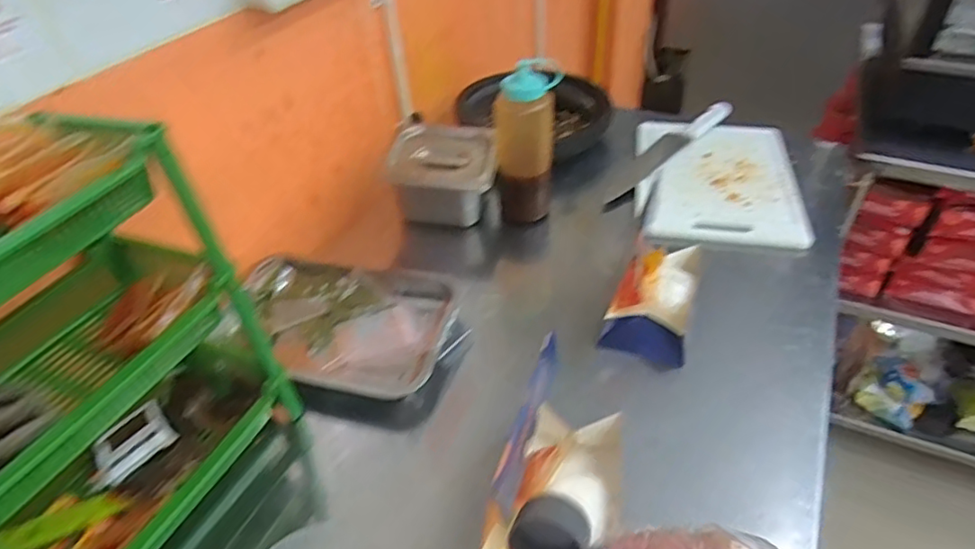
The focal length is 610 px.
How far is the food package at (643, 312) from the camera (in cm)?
78.4
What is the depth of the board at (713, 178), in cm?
101.3
